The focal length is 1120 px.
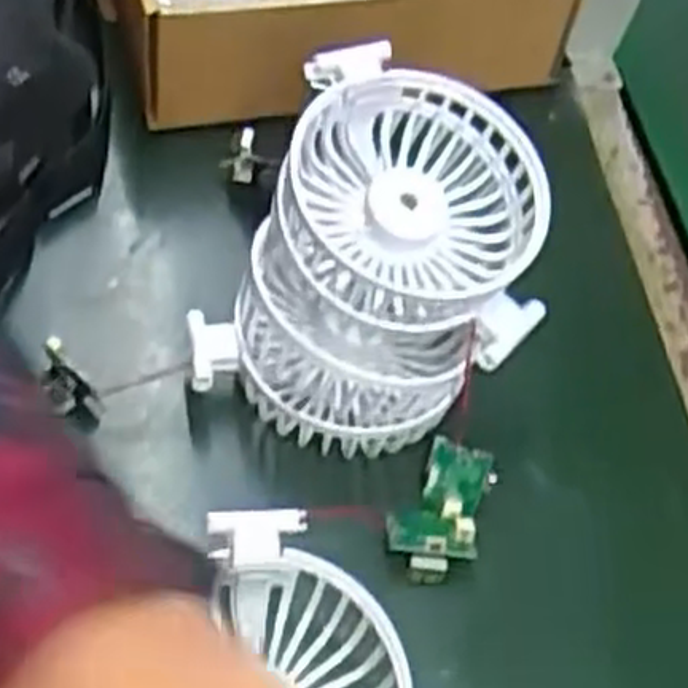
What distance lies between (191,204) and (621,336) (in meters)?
0.19

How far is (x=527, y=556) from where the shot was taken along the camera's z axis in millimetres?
444

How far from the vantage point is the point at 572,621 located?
0.45 meters

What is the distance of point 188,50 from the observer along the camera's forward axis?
0.46 meters

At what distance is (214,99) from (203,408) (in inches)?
5.43

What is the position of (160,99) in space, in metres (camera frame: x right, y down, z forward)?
(-0.082, -0.108, 0.485)

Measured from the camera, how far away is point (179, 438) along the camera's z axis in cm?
44.7

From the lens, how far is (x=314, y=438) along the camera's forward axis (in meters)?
0.42

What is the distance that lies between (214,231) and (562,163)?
0.542ft

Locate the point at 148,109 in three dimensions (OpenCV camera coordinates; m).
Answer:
(-0.088, -0.106, 0.492)

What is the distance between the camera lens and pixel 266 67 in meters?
0.47

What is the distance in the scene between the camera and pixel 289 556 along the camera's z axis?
0.37m

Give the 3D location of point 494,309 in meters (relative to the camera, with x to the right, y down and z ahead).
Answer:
(0.051, -0.013, 0.395)

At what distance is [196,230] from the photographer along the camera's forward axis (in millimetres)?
489

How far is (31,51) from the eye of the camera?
474mm
